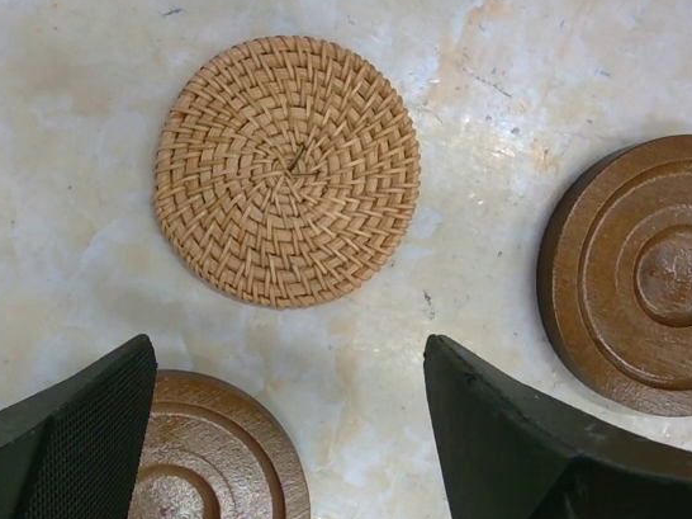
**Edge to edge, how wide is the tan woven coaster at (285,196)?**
96 mm wide.

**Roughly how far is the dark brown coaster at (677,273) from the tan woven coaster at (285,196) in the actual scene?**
It's about 158 mm.

